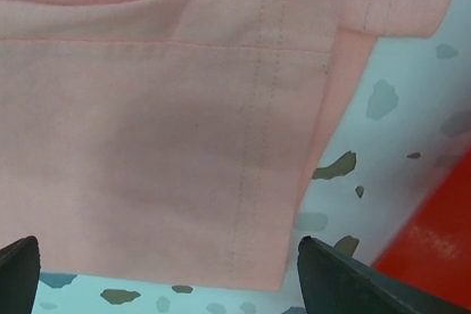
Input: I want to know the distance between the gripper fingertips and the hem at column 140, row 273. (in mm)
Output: My estimate: 70 mm.
